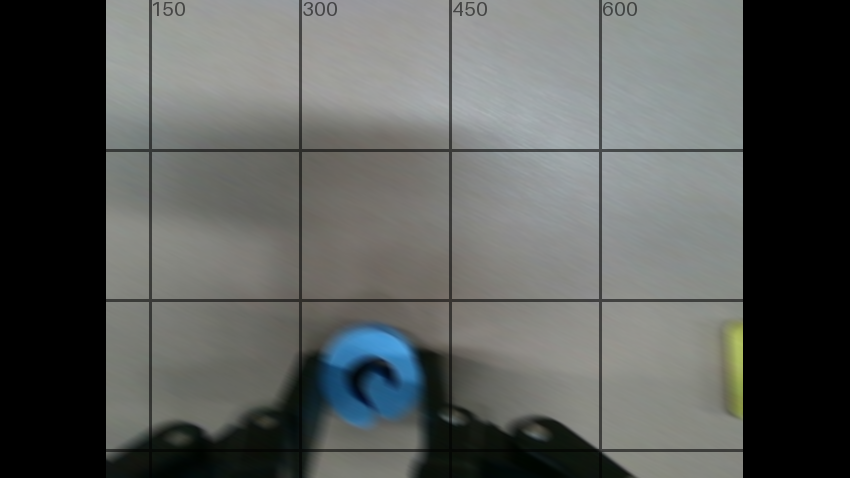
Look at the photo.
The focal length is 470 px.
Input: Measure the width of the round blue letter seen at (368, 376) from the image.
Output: about 0.030 metres
